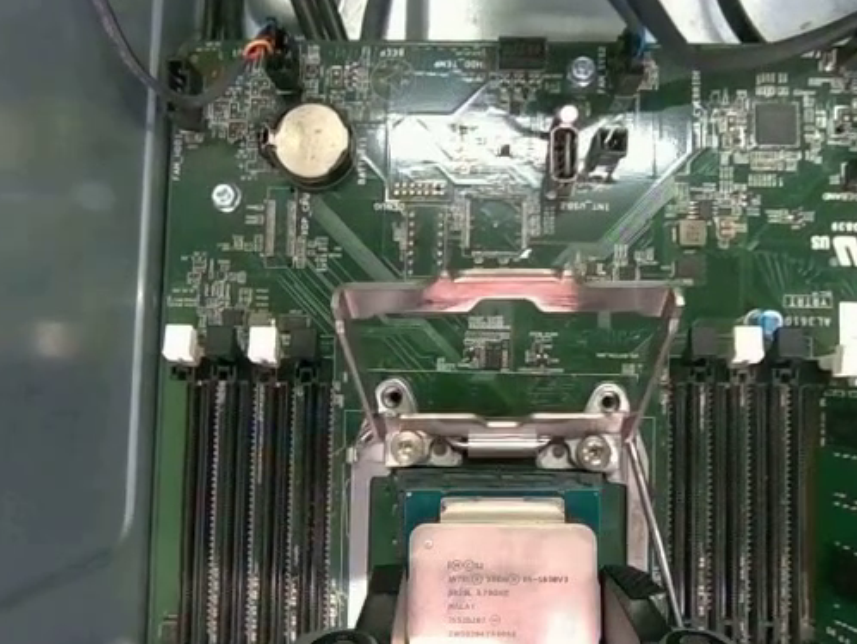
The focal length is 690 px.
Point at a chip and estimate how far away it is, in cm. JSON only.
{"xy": [775, 117], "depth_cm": 18.0}
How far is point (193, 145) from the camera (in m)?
0.184
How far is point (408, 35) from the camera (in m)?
0.199
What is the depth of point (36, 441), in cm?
13.6
